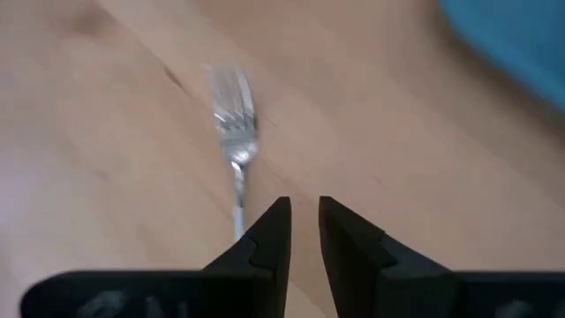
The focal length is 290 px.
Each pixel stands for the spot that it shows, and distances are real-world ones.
Pixel 78,27 and pixel 282,86 sit about 19 cm from each other.
The z-distance from the camera to pixel 190,212 is 20 cm.
Comparing pixel 511,174 with pixel 78,27, the nearer to the camera is pixel 511,174.
